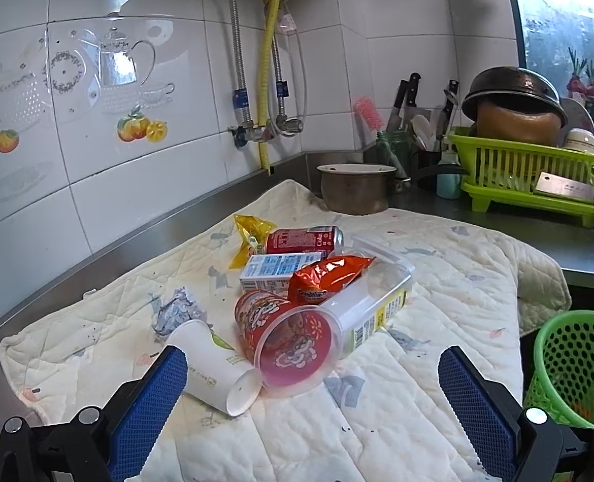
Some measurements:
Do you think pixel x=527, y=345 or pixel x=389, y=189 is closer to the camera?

Pixel x=527, y=345.

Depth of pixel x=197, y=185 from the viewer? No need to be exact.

0.56 m.

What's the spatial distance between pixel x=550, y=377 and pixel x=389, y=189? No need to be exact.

0.53 m.

